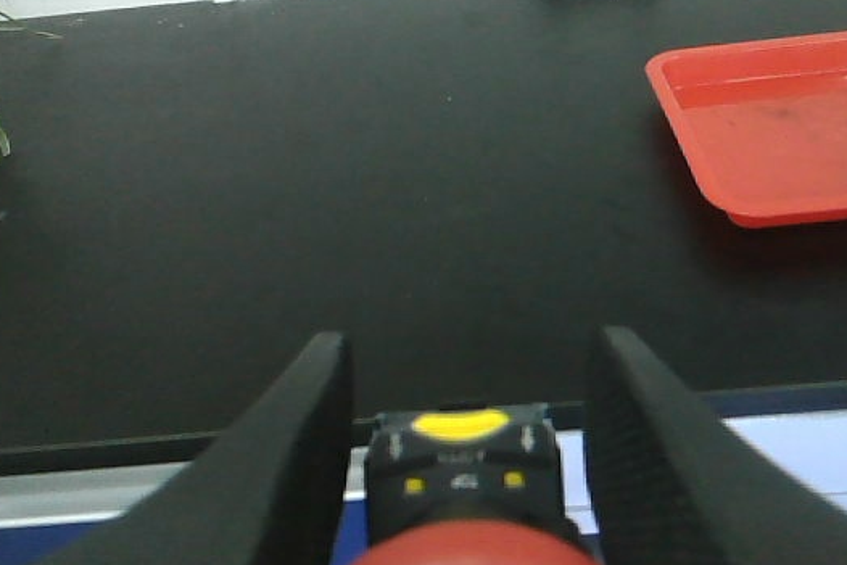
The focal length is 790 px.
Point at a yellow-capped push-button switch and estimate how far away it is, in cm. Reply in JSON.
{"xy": [443, 425], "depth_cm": 11.6}
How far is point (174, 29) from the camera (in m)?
1.023
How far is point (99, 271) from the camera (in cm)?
61.2
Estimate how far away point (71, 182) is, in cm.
72.6
